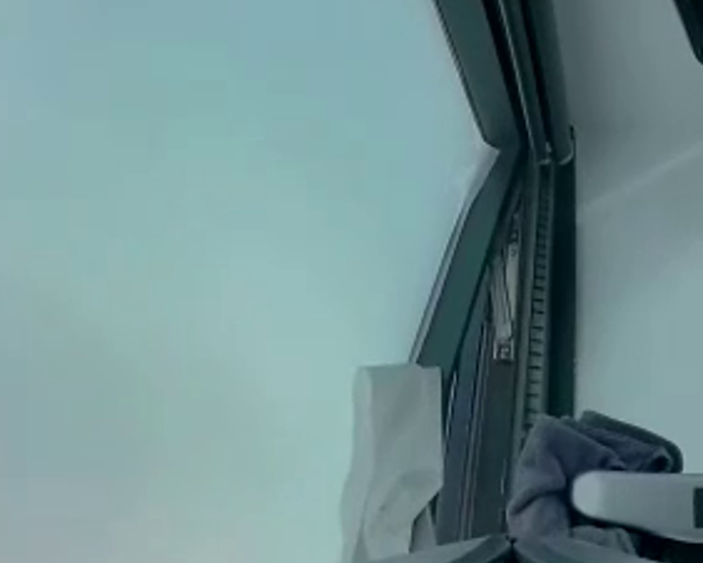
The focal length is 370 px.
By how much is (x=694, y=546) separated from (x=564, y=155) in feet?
1.696

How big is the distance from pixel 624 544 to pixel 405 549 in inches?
9.04

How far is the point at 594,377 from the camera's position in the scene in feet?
1.116

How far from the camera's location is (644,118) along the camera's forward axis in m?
0.484

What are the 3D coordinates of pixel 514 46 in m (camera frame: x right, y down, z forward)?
(0.157, -0.270, 0.370)

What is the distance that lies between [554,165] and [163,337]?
50.7 centimetres

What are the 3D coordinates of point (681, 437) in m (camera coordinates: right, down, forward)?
(0.316, 0.150, 0.250)

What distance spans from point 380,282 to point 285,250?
11.6 cm

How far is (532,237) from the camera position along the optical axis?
0.426 meters

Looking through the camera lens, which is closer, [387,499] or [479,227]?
[387,499]

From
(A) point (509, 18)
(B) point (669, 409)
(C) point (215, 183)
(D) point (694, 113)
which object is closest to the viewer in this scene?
(C) point (215, 183)

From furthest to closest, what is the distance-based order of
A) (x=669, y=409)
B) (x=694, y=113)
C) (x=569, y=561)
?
(x=694, y=113) → (x=669, y=409) → (x=569, y=561)

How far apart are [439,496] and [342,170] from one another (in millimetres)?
333

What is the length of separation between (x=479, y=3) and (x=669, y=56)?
317mm

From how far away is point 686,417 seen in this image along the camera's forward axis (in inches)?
10.07

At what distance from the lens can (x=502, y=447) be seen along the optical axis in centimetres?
32.2

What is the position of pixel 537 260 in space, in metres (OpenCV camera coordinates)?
(0.210, -0.031, 0.404)

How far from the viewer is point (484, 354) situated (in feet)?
1.314

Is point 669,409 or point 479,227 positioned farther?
point 479,227

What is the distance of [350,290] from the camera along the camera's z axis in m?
0.338

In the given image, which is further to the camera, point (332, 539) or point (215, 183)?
point (332, 539)

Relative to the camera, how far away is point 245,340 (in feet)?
0.850

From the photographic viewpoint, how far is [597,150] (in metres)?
0.513
